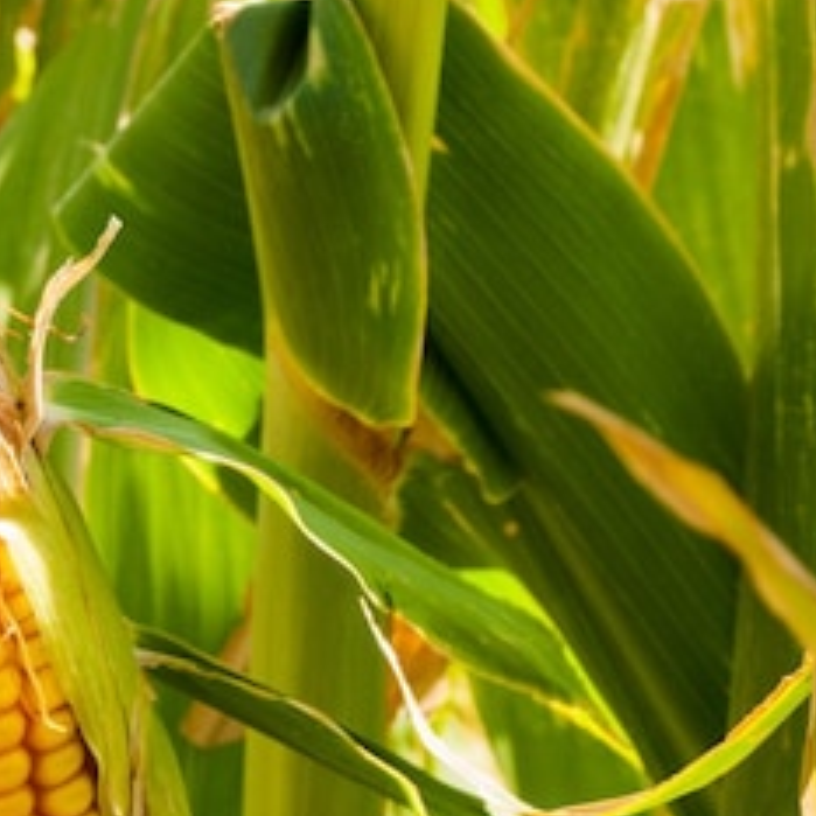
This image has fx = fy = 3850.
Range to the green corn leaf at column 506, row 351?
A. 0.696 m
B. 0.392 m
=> A. 0.696 m
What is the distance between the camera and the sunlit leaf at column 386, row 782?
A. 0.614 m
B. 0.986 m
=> A. 0.614 m
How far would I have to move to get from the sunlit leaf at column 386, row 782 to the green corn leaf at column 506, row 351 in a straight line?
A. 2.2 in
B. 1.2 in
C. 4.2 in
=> C. 4.2 in
